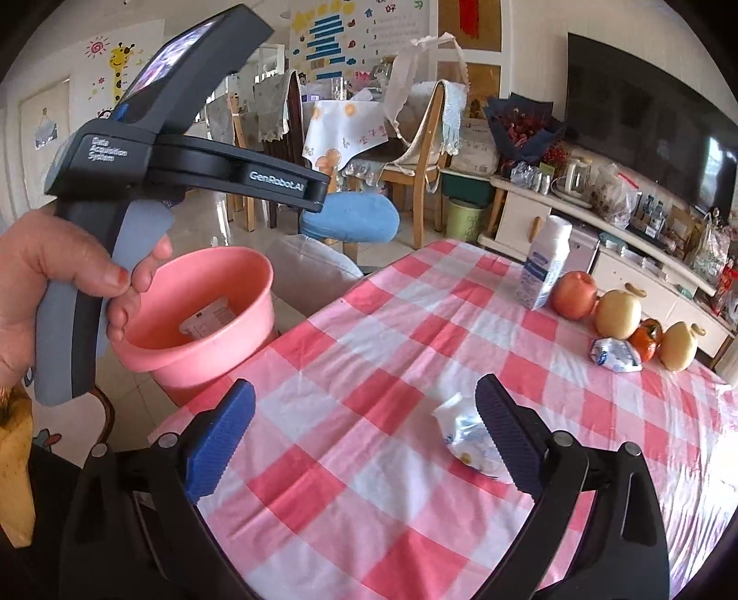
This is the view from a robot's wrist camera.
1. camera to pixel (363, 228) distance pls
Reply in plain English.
The camera is separated from pixel (363, 228) by 28.3 inches.
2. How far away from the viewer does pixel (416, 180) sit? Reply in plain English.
Pixel (416, 180) has a depth from the camera of 50.1 inches.
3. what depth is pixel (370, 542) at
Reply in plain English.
Along the camera's viewing axis, pixel (370, 542) is 5.6 inches out.
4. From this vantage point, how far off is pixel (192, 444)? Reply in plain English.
Along the camera's viewing axis, pixel (192, 444) is 2.6 inches out.
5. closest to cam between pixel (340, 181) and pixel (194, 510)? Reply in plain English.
From the camera's viewpoint, the closer of pixel (340, 181) and pixel (194, 510) is pixel (194, 510).
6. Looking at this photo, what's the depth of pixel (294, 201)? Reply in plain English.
The distance between the lens and pixel (294, 201) is 4.8 inches.
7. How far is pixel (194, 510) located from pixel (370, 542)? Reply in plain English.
The estimated distance from pixel (370, 542) to pixel (194, 510) is 6.4 inches.
